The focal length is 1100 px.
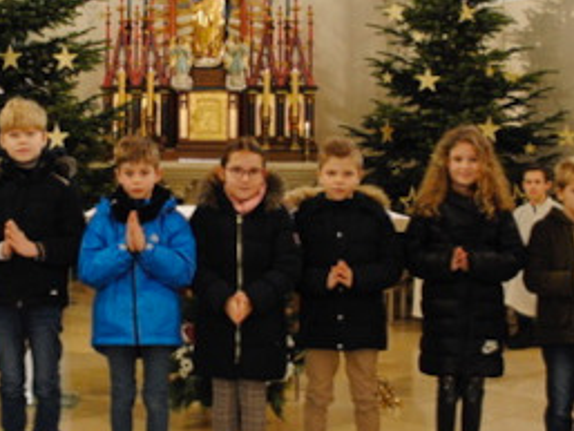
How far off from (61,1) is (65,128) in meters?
1.13

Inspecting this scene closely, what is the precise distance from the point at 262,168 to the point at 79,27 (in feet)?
32.2

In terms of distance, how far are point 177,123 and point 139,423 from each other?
266 inches

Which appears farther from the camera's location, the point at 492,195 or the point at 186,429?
the point at 186,429

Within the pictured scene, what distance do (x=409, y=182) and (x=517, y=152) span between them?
1002 mm

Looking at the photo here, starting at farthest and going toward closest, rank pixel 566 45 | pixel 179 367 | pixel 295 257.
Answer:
pixel 566 45
pixel 179 367
pixel 295 257

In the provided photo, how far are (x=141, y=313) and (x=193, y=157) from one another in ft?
25.6

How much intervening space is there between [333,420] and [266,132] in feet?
21.2

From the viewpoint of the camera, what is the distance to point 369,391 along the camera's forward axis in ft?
14.3

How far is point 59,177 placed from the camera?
4219 mm

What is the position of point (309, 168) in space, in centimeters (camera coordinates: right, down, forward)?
(22, -48, 1139)

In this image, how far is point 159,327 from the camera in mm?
4017

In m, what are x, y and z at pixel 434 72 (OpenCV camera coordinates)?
(1.32, -1.30, 10.19)

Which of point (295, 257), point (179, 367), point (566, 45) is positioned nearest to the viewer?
point (295, 257)

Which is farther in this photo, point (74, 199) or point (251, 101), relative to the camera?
point (251, 101)

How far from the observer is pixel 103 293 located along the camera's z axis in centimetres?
408

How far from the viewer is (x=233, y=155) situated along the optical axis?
4.11 m

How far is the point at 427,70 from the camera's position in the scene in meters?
10.1

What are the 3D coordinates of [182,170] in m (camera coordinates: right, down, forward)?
(-1.06, -0.45, 11.04)

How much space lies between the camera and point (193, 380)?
5255 mm

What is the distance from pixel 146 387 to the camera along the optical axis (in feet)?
13.5

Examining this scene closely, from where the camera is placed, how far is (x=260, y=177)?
162 inches

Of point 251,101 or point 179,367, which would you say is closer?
point 179,367
